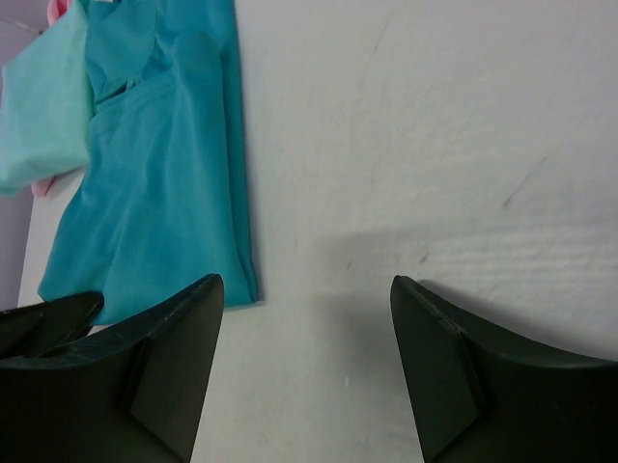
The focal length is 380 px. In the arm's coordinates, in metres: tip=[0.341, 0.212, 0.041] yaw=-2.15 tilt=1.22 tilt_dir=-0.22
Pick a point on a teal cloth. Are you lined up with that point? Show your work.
Teal cloth: at (155, 219)
Going straight down, the gripper lands at: (349, 282)
Gap right in the image ≈ -0.153 m
Gap up in the image ≈ 0.050 m
Image right, in the arm's axes = (cos(yaw), sin(yaw)) = (cos(-2.15), sin(-2.15)) = (-0.547, -0.837)
Image up, in the arm's axes = (-sin(yaw), cos(yaw)) = (0.837, -0.547)
Move = gap right · image right + gap up · image up = -0.153 · (-0.547, -0.837) + 0.050 · (0.837, -0.547) = (0.126, 0.101) m
New position = tip + move = (0.341, 0.212) + (0.126, 0.101) = (0.467, 0.313) m
Distance to move = √(0.126² + 0.101²) = 0.161 m
Lined up (within 0.02 m)? 0.161 ≥ 0.02, so no
